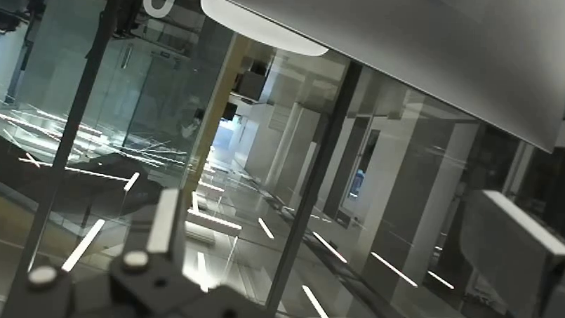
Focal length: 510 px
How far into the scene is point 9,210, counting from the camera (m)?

It's roughly 4.56 metres from the lens.

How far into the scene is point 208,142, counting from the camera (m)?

It's roughly 5.40 metres from the lens.

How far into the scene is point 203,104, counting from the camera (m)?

It's roughly 5.31 metres from the lens.

